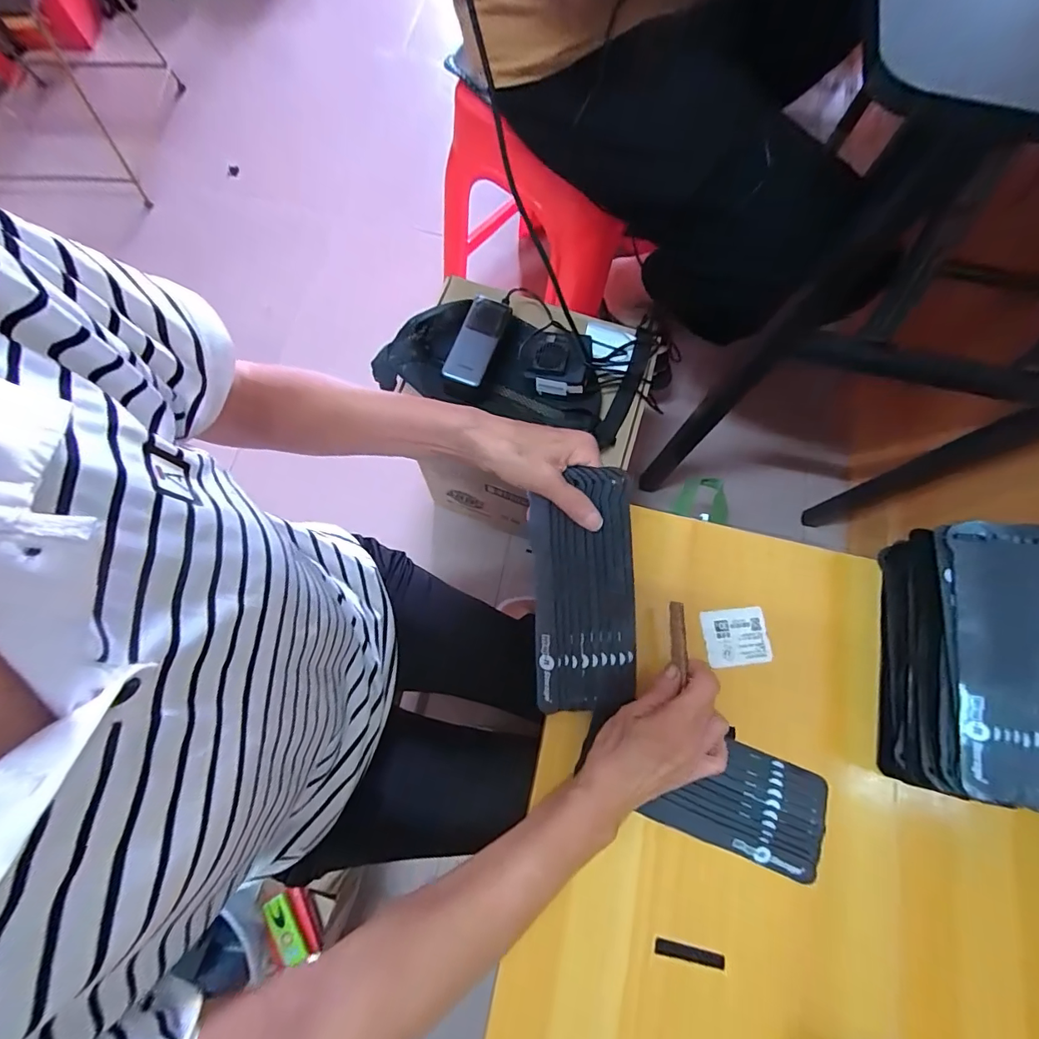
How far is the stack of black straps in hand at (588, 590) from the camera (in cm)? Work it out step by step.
Edges: (577, 465), (588, 711)
Actual size ≈ 19.4 cm
Size in the image = √((588 − 577)² + (711 − 465)²) = 246 px
Focal length ≈ 470 px
Distance = focal length × actual size ÷ size in the image = 470 × 19.4 ÷ 246 = 37.1 cm
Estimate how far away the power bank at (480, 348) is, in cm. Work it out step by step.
Edges: (495, 301), (457, 384)
Actual size ≈ 11.9 cm
Size in the image = √((495 − 457)² + (384 − 301)²) = 91 px
Distance = focal length × actual size ÷ size in the image = 470 × 11.9 ÷ 91 = 61.5 cm
